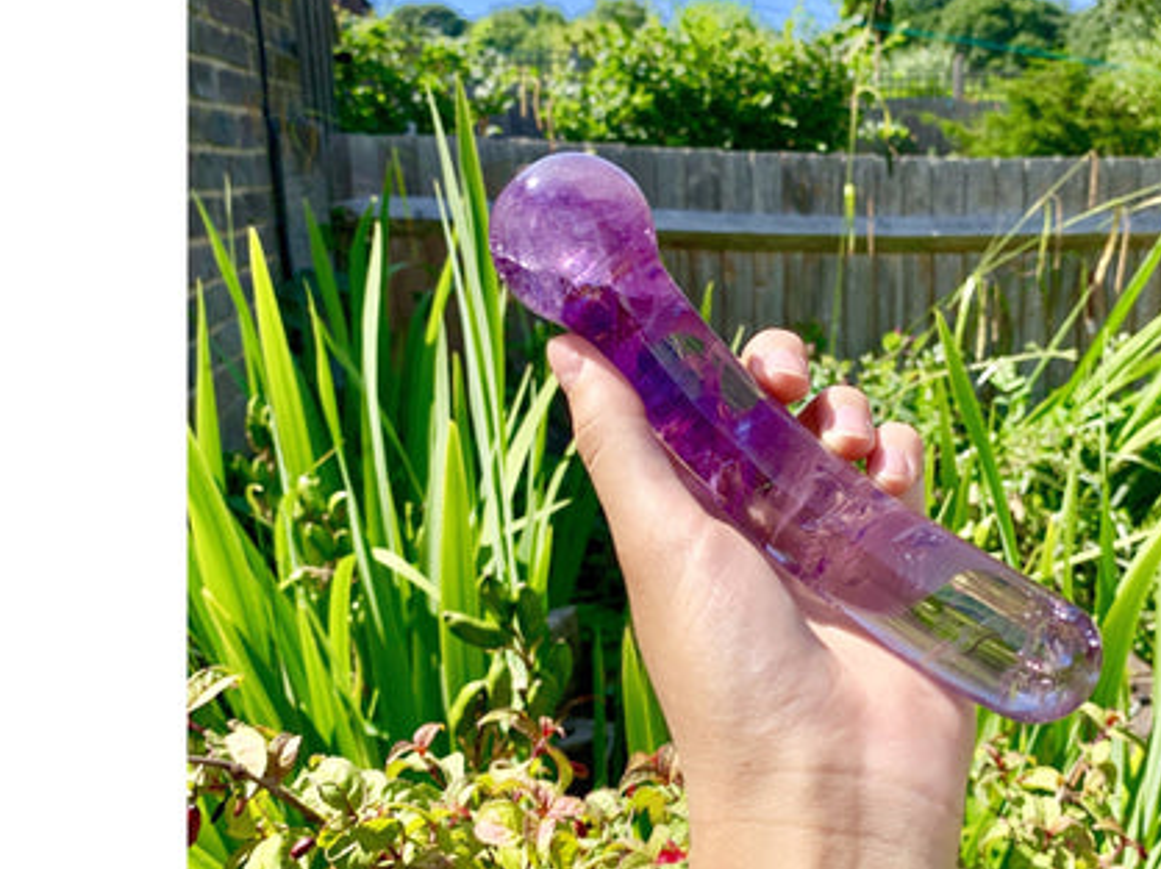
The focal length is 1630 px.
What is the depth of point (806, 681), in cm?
39.0
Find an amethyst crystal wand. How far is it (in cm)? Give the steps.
Position in the image: (779, 459)
Edges: (501, 192), (1062, 714)
Size in the image = √((1062 − 501)² + (714 − 192)²) = 766 px
Physical size ≈ 19.0 cm
Distance = focal length × physical size / size in the image = 1630 × 19.0 / 766 = 40.4 cm
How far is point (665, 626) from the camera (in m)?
0.408
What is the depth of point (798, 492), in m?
0.404
